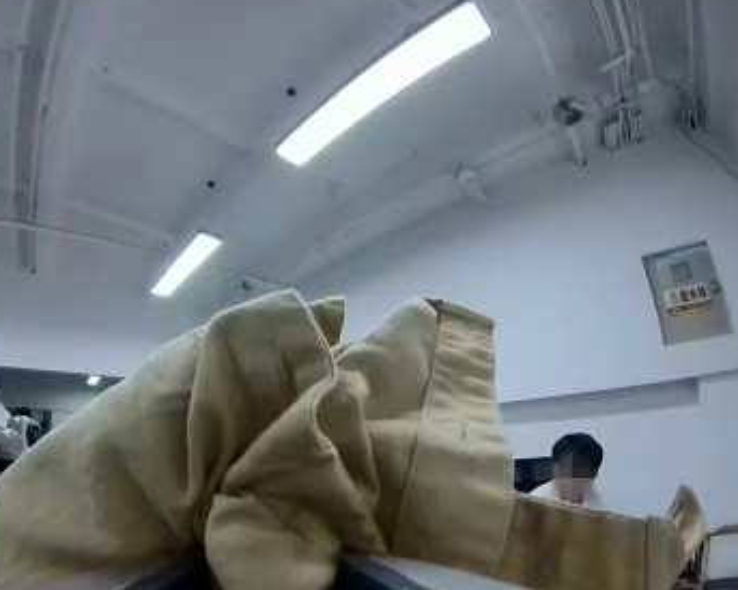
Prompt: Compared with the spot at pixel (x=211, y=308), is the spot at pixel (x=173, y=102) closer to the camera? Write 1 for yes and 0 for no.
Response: 1

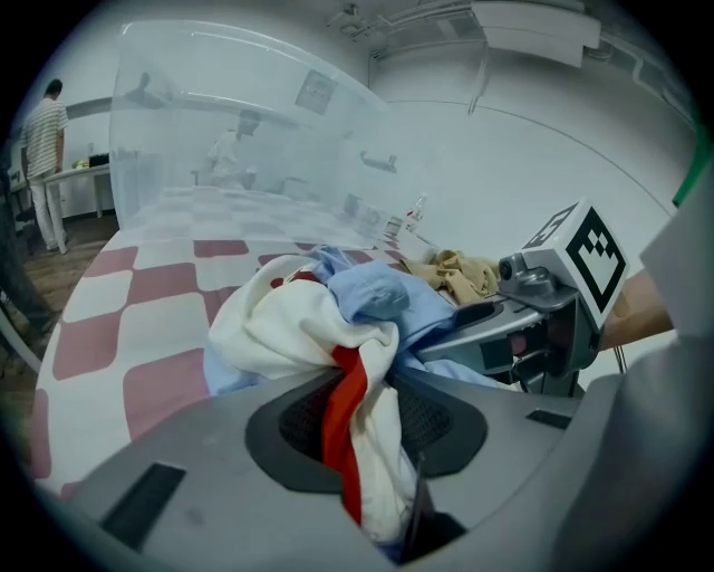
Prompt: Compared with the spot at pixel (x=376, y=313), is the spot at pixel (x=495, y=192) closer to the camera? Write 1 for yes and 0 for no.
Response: 0

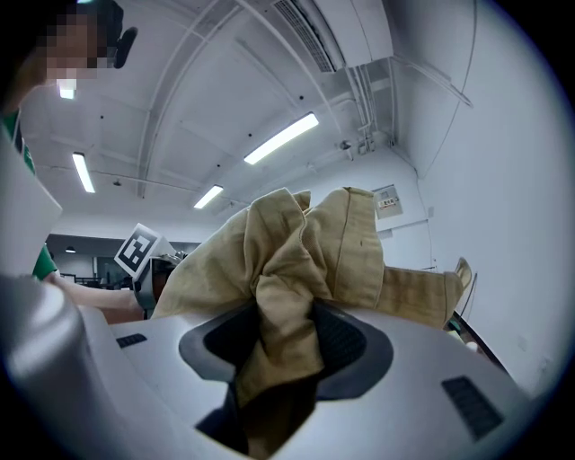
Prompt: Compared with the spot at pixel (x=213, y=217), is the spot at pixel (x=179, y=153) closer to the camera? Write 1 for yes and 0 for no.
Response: 1

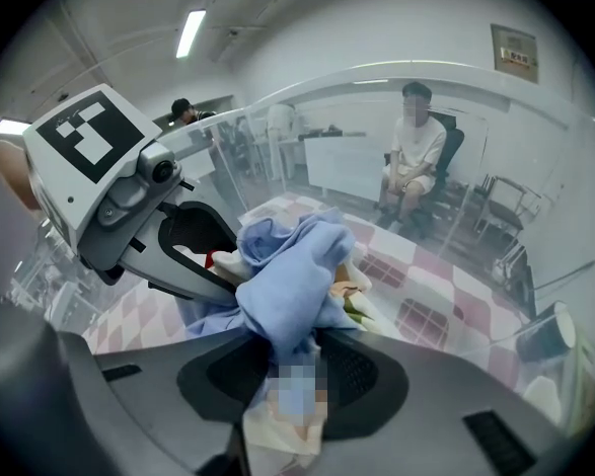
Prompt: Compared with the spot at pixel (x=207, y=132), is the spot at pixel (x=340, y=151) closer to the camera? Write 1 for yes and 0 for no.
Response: 1

